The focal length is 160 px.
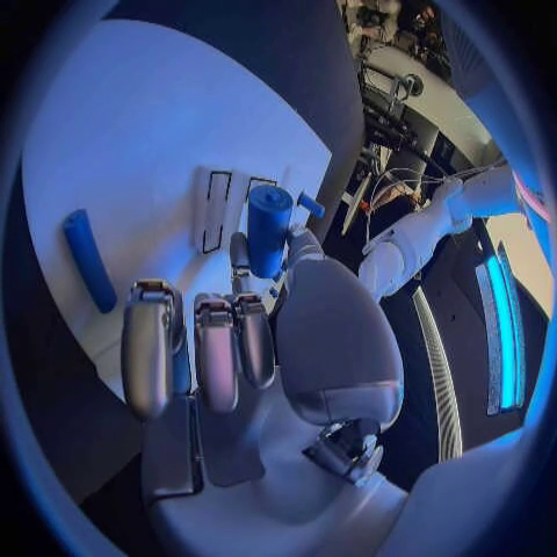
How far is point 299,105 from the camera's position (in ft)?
0.424

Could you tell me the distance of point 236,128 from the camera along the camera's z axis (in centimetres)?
9.6

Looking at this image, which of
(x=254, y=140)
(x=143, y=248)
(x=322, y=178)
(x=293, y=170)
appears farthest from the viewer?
(x=322, y=178)

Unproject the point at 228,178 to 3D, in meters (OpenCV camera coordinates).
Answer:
(-0.034, -0.059, 0.103)

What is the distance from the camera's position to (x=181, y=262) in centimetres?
11.8

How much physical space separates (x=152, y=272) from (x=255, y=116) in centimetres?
12.9

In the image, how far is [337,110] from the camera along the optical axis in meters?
0.195

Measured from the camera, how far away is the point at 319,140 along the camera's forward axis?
202 millimetres

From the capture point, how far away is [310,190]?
0.867 ft

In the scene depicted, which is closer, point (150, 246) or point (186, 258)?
point (150, 246)

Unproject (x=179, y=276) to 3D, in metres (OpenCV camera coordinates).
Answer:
(-0.083, -0.001, 0.122)

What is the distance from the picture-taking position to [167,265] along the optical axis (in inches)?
4.20

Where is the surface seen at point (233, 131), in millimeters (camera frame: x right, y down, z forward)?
(-31, -89, 96)

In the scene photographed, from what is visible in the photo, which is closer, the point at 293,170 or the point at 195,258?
the point at 195,258

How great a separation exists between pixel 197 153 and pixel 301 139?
0.137 m

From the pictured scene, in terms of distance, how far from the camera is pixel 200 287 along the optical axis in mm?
151

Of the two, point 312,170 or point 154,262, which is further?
point 312,170

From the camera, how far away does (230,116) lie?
86 mm

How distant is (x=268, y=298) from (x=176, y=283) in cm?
26.6

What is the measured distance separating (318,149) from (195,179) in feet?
0.671

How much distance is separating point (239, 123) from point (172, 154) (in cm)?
5.5

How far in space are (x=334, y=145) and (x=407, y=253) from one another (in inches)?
9.94

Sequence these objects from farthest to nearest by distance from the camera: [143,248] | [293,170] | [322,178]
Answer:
[322,178] → [293,170] → [143,248]
